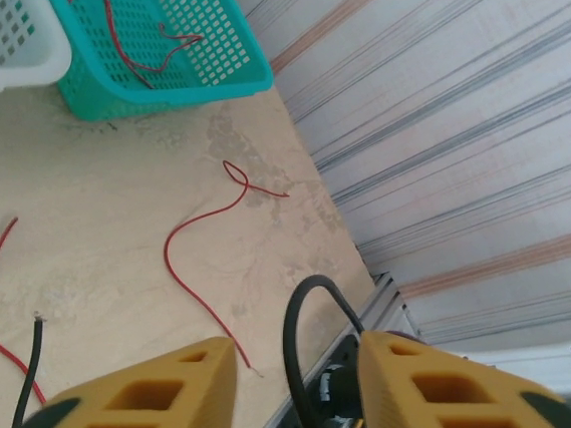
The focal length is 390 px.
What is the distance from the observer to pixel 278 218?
58.9 centimetres

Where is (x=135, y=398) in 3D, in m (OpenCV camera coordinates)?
(-0.027, 0.033, 0.070)

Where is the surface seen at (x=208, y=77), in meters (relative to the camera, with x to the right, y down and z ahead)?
(-0.108, -0.191, 0.543)

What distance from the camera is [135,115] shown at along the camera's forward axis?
46.1 centimetres

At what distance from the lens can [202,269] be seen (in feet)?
1.49

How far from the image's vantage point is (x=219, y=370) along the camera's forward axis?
7.4 centimetres

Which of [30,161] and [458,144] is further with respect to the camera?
[458,144]

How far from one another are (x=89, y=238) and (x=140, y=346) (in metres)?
0.11

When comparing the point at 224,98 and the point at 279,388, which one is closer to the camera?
the point at 224,98

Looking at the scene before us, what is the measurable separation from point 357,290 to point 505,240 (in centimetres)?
26.5

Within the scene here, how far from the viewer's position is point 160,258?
41.8cm

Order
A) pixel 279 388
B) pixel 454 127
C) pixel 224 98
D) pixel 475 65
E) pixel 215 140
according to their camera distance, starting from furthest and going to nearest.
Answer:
pixel 454 127 → pixel 475 65 → pixel 215 140 → pixel 279 388 → pixel 224 98

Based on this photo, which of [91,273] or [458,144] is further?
[458,144]

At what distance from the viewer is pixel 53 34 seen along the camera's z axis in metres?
0.30

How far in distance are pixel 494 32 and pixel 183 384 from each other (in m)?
0.69

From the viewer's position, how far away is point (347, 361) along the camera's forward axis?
0.57 metres

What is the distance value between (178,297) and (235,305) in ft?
0.26

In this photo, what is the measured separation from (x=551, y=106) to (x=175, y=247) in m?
0.57

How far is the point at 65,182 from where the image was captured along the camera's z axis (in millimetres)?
371

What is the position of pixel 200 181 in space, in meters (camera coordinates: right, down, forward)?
(-0.108, -0.041, 0.499)

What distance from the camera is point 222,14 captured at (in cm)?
51.5

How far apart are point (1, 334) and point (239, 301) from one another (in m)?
0.24

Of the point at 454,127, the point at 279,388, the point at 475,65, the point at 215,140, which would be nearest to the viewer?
the point at 279,388
